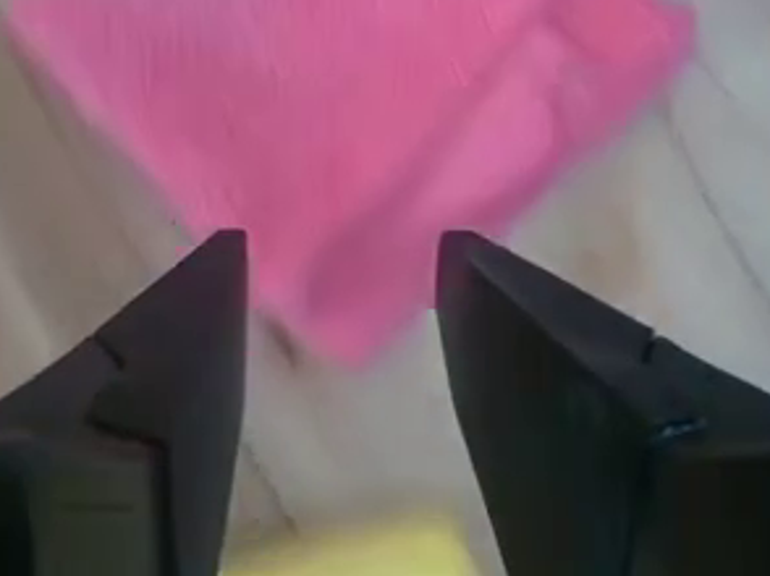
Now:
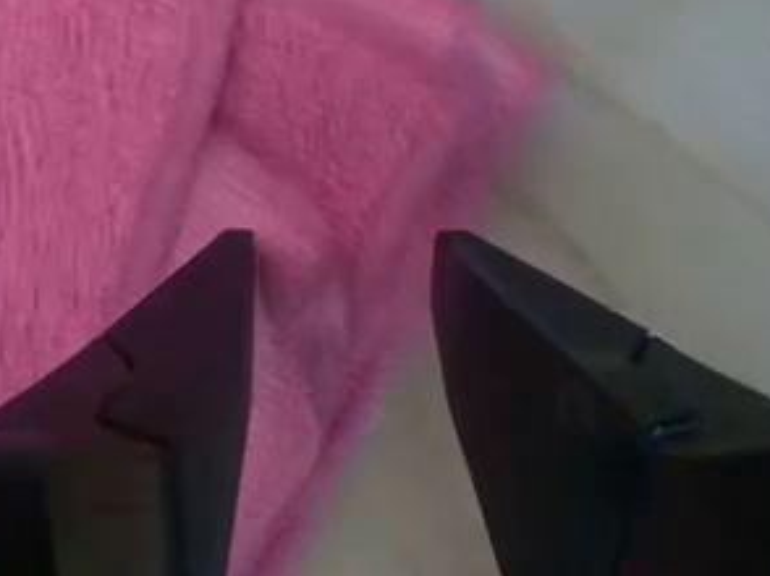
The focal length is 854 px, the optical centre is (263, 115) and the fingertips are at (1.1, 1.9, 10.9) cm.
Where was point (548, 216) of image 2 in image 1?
[679, 130]
